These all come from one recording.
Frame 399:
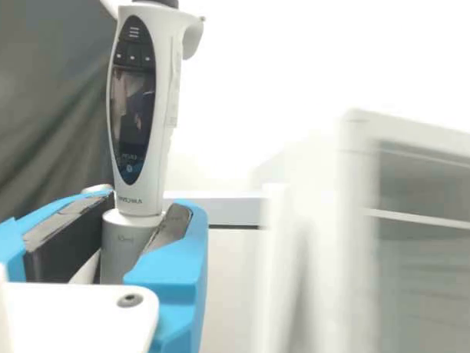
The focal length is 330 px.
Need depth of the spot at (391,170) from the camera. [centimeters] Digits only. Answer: 51.5
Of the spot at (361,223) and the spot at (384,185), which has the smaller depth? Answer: spot at (361,223)
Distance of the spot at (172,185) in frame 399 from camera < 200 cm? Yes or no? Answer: Yes.
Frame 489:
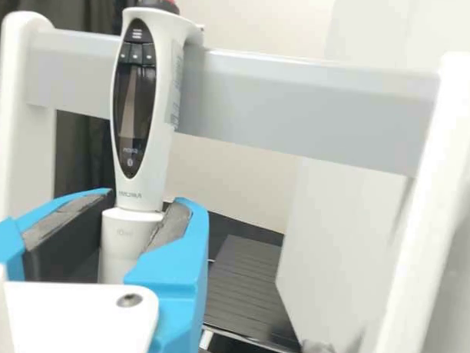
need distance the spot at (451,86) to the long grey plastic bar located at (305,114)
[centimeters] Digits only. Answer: 6.7
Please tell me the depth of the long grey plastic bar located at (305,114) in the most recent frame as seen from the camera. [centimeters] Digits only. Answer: 18.0
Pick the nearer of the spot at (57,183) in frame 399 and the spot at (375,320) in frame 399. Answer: spot at (375,320) in frame 399
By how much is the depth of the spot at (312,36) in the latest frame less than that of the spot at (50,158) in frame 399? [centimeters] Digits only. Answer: 30.4
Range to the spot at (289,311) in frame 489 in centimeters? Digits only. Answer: 44.8
